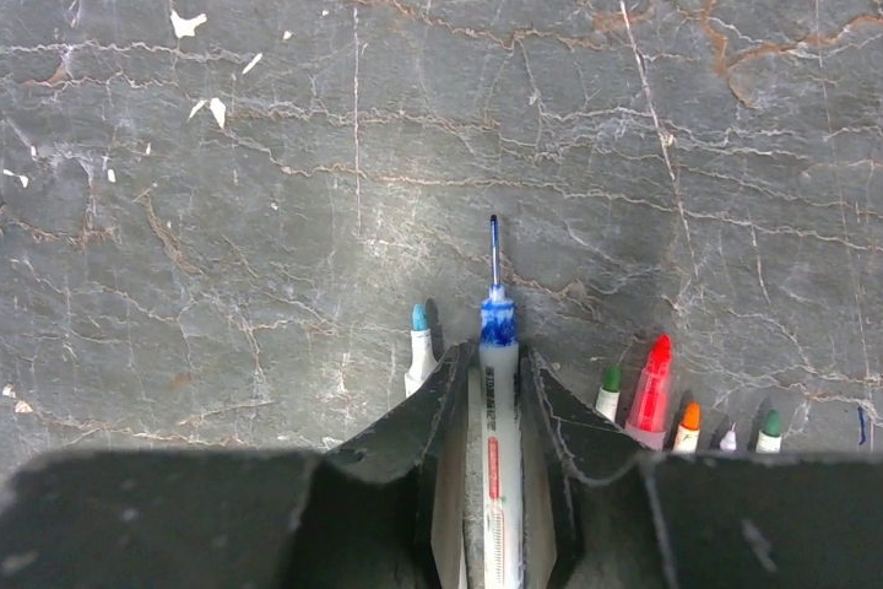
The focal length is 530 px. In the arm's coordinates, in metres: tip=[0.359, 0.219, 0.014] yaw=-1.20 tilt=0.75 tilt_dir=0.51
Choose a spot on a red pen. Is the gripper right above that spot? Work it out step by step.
Red pen: pixel (646, 420)
Spot straight below the gripper: (495, 355)
Error right in the picture ≈ 0.041 m
Error up in the picture ≈ -0.016 m
Picture right, in the arm's axes = (cos(yaw), sin(yaw)) = (cos(-1.20), sin(-1.20)) = (0.362, -0.932)
Picture up, in the arm's axes = (-sin(yaw), cos(yaw)) = (0.932, 0.362)
Move = error right × picture right + error up × picture up = 0.041 × (0.362, -0.932) + (-0.016) × (0.932, 0.362) = (0.000, -0.044) m
New position = tip + move = (0.359, 0.219) + (0.000, -0.044) = (0.359, 0.175) m
Distance to move = √(0.000² + (-0.044)²) = 0.044 m
Lined up (within 0.02 m)? 0.044 ≥ 0.02, so no
